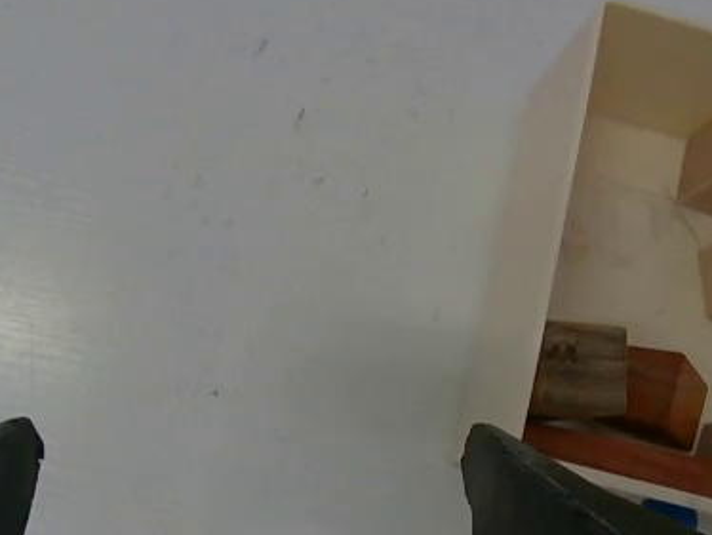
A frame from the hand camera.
Which direction, left or right, would a camera pan that heads away from the light-wood box located at (594, 246)? left
Is there more horizontal room between the light-wood box located at (594, 246) and the right edge of the photo than between it and the left edge? no
